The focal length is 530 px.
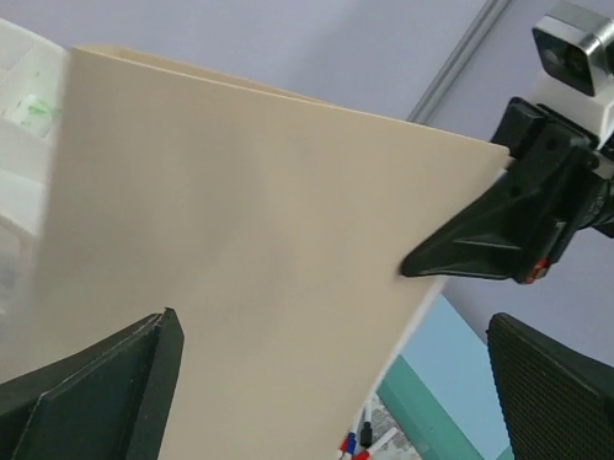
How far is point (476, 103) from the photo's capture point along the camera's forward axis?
97.2cm

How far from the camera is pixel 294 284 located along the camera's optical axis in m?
0.271

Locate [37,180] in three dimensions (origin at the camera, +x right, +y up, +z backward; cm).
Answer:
(-23.2, 4.3, -47.2)

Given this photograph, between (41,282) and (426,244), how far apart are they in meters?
0.198

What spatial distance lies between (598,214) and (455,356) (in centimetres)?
60.1

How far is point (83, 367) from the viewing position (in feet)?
0.330

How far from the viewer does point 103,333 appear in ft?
0.753

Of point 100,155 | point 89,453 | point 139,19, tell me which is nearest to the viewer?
point 89,453

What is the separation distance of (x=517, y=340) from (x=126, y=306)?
166mm

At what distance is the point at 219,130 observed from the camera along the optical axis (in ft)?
0.671

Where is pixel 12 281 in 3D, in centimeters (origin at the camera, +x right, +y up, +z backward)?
(-22.6, -4.0, -41.9)

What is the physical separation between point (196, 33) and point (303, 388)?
0.551 m

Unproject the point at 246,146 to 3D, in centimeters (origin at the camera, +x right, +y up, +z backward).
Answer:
(-2.4, 3.3, -21.4)

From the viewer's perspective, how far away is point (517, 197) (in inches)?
11.71

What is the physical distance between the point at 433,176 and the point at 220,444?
0.202 metres

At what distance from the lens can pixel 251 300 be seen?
0.857 ft

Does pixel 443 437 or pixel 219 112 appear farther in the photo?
pixel 443 437

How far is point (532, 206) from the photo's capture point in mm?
306

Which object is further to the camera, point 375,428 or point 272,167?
point 375,428

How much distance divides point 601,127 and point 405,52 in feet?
2.232

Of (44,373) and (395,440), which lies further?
(395,440)

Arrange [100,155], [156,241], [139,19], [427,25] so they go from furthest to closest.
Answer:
[427,25]
[139,19]
[156,241]
[100,155]

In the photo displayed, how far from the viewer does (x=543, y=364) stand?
0.339ft
